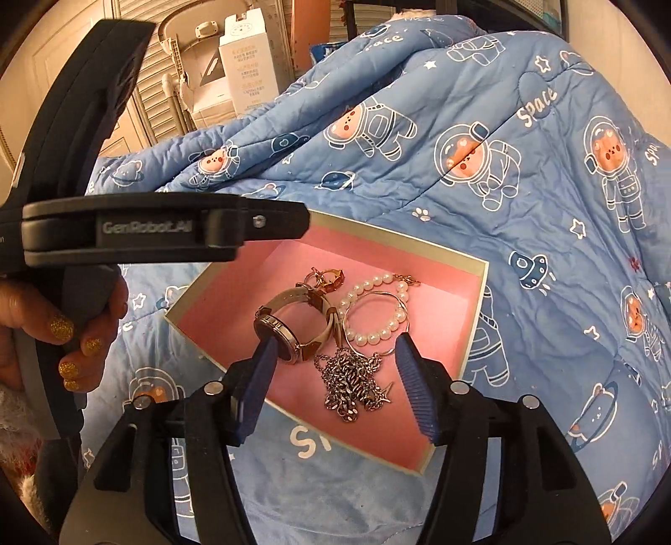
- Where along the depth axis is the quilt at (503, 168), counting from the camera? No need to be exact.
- 22 centimetres
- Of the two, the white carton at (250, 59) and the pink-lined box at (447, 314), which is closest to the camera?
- the pink-lined box
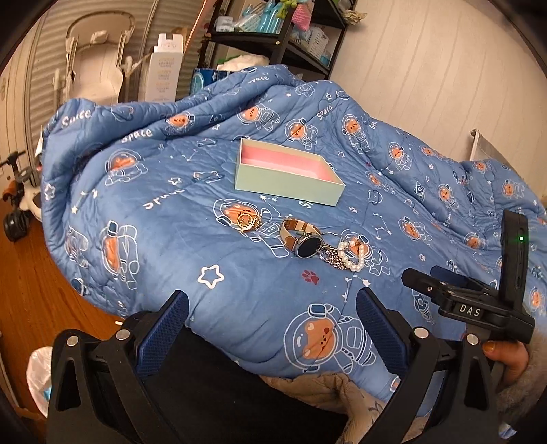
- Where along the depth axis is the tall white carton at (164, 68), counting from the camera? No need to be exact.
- 48 centimetres
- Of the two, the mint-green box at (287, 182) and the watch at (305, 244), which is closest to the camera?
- the watch
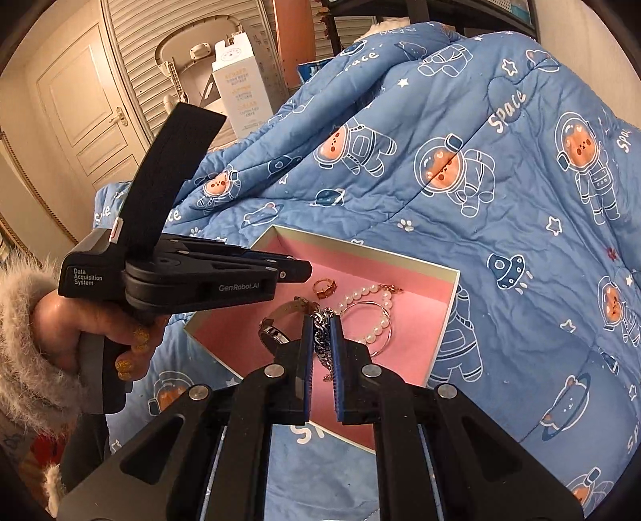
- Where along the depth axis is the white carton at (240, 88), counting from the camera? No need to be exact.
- 48 centimetres
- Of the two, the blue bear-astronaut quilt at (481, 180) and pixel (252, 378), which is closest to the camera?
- pixel (252, 378)
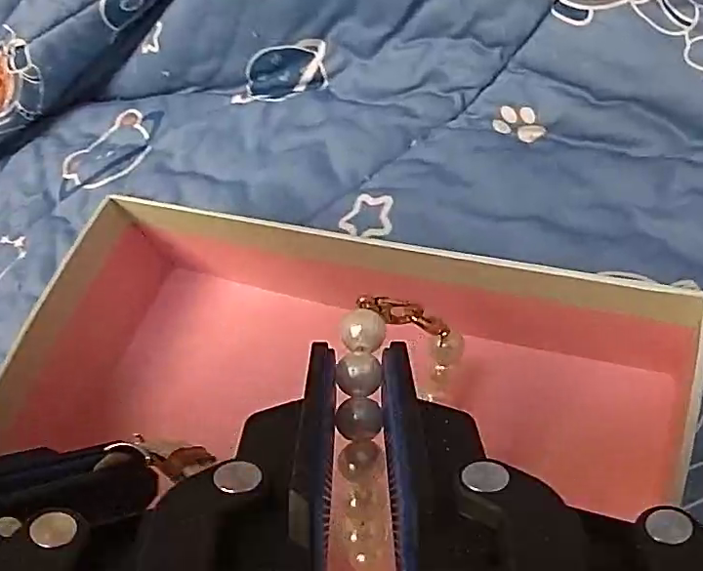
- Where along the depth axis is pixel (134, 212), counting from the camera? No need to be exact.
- 21 centimetres
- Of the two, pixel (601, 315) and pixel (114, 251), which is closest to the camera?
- pixel (601, 315)
